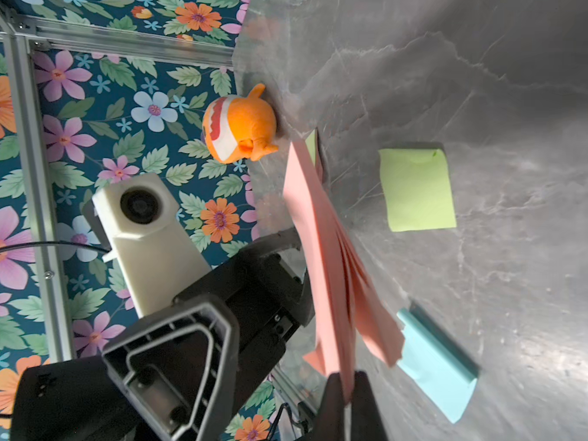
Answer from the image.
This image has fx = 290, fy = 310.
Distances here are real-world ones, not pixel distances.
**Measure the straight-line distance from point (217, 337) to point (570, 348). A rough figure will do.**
7 inches

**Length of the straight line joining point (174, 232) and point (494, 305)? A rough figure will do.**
9 inches

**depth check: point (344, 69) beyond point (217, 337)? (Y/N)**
Y

